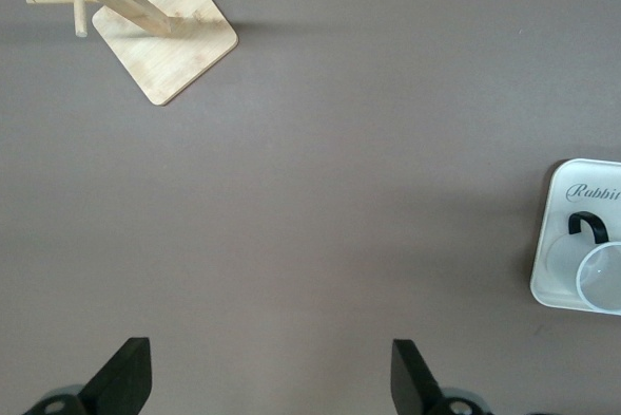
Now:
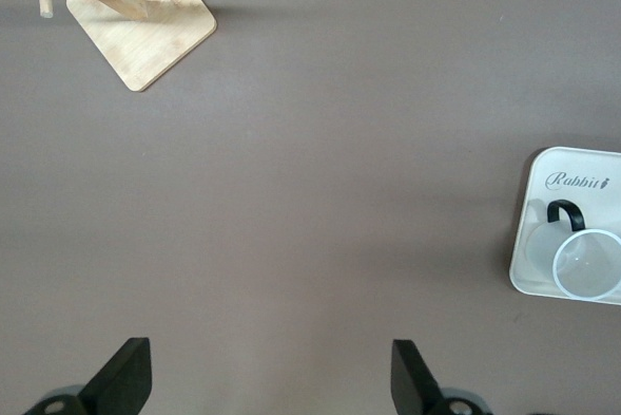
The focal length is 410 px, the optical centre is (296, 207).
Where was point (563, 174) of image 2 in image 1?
[584, 186]
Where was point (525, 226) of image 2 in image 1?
[546, 238]
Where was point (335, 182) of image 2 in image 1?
[355, 194]
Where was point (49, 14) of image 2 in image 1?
[83, 33]
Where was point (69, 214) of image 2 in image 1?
[91, 226]
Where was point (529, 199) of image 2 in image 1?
[550, 210]
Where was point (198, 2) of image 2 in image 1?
[220, 18]
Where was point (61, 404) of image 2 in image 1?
on the gripper
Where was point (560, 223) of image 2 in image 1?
[582, 235]
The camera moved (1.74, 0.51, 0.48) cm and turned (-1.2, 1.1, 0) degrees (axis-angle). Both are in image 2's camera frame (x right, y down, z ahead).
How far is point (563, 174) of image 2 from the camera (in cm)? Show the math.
Match in image 1: (584, 186)
Lens distortion: small
Without the rotation = (584, 186) rotated by (1.2, -1.1, 0) degrees = (573, 178)
Disparity in x = 573 - 563 = 10 px
Pixels from centre = 573 - 296 = 277 px
Depth = (focal length * move right - pixels from centre * move ahead) / disparity = (410 * 1.74 - 277 * 0.48) / 10 = (713.4 - 132.96) / 10 = 580.44 / 10 = 58.0 cm
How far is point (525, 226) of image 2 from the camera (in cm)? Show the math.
Match in image 1: (546, 238)
Lens distortion: small
Without the rotation = (546, 238) rotated by (1.2, -1.1, 0) degrees = (535, 229)
Disparity in x = 535 - 525 = 10 px
Pixels from centre = 535 - 296 = 239 px
Depth = (focal length * move right - pixels from centre * move ahead) / disparity = (410 * 1.74 - 239 * 0.48) / 10 = (713.4 - 114.72) / 10 = 598.68 / 10 = 59.9 cm
